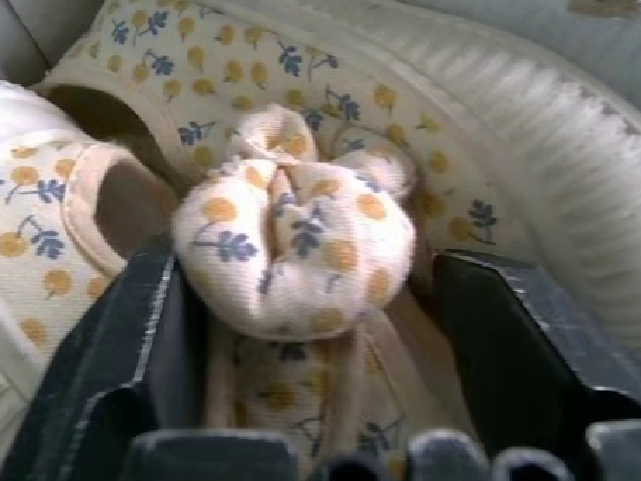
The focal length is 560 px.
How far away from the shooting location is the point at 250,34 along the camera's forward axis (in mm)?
120

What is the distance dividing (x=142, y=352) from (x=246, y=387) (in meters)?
0.027

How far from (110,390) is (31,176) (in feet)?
0.187

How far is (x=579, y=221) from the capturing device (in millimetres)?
97

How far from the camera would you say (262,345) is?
87 mm

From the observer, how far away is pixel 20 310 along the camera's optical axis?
0.279ft

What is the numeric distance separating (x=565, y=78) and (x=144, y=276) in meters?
0.078

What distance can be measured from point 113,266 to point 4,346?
0.021 m

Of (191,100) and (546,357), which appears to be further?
(191,100)

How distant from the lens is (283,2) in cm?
11.8

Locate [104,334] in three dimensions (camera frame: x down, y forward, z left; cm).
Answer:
(1.1, 6.6, 2.6)

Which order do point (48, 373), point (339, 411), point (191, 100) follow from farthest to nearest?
point (191, 100)
point (339, 411)
point (48, 373)

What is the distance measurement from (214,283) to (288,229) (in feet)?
0.045

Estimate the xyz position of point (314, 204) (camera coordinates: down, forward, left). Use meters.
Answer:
(-0.005, 0.084, 0.001)

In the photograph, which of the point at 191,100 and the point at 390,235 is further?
the point at 191,100

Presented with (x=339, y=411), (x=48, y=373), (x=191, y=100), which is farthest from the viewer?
(x=191, y=100)

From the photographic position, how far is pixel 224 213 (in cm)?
8.1

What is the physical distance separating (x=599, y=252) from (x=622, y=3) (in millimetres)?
40

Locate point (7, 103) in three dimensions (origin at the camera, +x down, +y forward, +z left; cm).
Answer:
(-2.9, 11.1, 6.5)

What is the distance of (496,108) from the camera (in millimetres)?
100

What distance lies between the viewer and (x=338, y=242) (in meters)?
0.080

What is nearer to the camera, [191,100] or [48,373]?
[48,373]

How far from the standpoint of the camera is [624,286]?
0.316 feet
